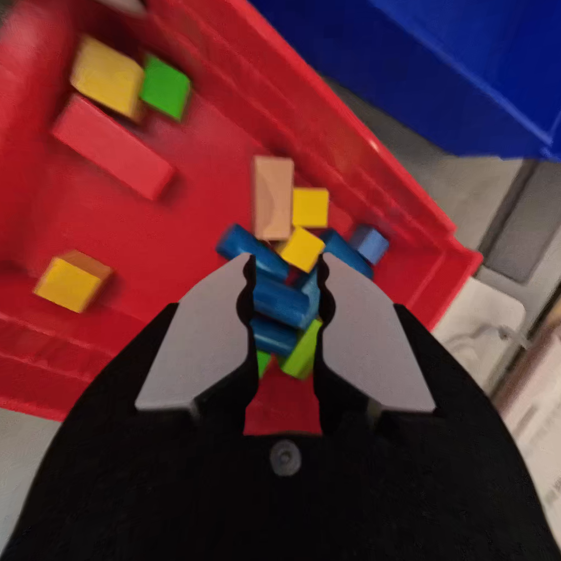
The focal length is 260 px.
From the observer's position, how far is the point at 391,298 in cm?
23.1

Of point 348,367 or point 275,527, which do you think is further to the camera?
point 348,367

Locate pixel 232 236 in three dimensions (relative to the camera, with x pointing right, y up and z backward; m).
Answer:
(-0.037, 0.035, -0.208)

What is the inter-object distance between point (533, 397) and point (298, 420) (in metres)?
0.189

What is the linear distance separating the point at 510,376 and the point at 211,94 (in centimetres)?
33.4

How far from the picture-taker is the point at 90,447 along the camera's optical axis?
5.6 centimetres

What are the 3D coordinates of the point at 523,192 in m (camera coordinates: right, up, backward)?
(0.296, 0.107, -0.306)

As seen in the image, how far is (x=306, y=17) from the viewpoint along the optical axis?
149 millimetres

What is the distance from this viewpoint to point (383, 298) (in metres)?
0.095

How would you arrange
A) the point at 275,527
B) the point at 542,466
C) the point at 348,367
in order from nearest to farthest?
the point at 275,527 → the point at 348,367 → the point at 542,466

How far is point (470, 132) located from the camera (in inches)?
7.88

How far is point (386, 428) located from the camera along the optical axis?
0.203ft

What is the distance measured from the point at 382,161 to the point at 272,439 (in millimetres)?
150

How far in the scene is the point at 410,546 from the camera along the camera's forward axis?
1.56 inches

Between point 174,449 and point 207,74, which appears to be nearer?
point 174,449

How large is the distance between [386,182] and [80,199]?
0.219m

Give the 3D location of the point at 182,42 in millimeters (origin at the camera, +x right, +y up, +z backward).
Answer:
(-54, 134, -147)

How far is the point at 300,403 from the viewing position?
25.7cm

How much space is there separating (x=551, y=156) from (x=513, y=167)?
0.139 metres

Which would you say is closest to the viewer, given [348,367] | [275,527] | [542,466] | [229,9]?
[275,527]

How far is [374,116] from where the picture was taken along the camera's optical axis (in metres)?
0.234

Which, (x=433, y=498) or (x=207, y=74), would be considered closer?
(x=433, y=498)

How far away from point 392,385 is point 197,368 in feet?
0.167
